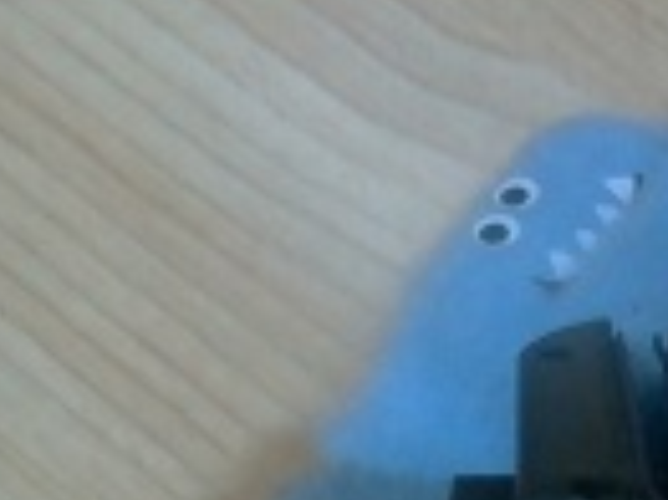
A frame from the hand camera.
Along the camera's viewing axis, the surface at (x=481, y=33) is 17.0 cm out.
Of the surface at (x=502, y=329) and the surface at (x=390, y=272), the more remote from the camera is the surface at (x=390, y=272).
The distance from the camera to the surface at (x=573, y=38) is 16.6 cm.
The surface at (x=384, y=38) sits 17.2 cm from the camera.
